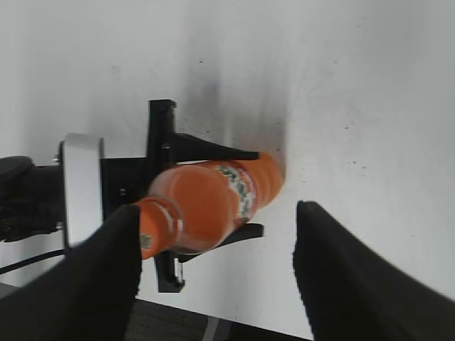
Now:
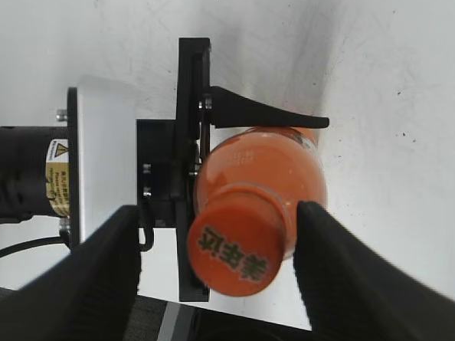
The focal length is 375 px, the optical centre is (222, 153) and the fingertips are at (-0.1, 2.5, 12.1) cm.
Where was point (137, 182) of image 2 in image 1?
[103, 205]
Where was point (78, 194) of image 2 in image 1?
[66, 214]
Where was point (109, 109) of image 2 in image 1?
[82, 153]
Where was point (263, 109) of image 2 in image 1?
[213, 147]
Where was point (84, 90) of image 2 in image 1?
[68, 143]
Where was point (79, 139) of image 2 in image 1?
[65, 176]
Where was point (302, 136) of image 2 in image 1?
[234, 166]
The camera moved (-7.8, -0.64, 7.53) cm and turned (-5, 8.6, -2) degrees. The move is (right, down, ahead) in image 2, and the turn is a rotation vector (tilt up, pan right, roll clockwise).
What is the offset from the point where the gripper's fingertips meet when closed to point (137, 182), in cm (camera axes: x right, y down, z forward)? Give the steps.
In image 1: (103, 205)
Lens distortion: small
Without the rotation = (103, 205) rotated by (5, -8.6, 2) degrees = (37, 169)
Parallax in x = 37 − 137 = -100 px
Pixels from centre = 37 − 222 = -185 px
Depth = (focal length × move right − pixels from centre × move ahead) / parallax = (375 × (-7.8) − (-185) × 7.53) / (-100) = (-2925 − (-1393.05)) / (-100) = -1531.95 / (-100) = 15.3 cm
Right of the camera = (x − centre x) × depth / focal length = (137 − 222) × 15.3 / 375 = -3.5 cm
Down from the camera = (y − centre y) × depth / focal length = (182 − 153) × 15.3 / 375 = 1.2 cm
Offset = (right, down, depth) − fingertips = (-3.5, 1.2, 15.3) − (-0.1, 2.5, 12.1) = (-3.4, -1.3, 3.2) cm
Between the fingers? no
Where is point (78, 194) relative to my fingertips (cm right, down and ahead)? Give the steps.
In image 1: (66, 214)
Lens distortion: small
Without the rotation = (66, 214) rotated by (5, -8.6, 2) degrees = (-5, 177)
Parallax in x = -5 − 78 = -83 px
Pixels from centre = -5 − 222 = -227 px
Depth = (focal length × move right − pixels from centre × move ahead) / parallax = (375 × (-7.8) − (-227) × 7.53) / (-83) = (-2925 − (-1709.31)) / (-83) = -1215.69 / (-83) = 14.6 cm
Right of the camera = (x − centre x) × depth / focal length = (78 − 222) × 14.6 / 375 = -5.6 cm
Down from the camera = (y − centre y) × depth / focal length = (194 − 153) × 14.6 / 375 = 1.6 cm
Offset = (right, down, depth) − fingertips = (-5.6, 1.6, 14.6) − (-0.1, 2.5, 12.1) = (-5.5, -0.9, 2.5) cm
Between the fingers? no
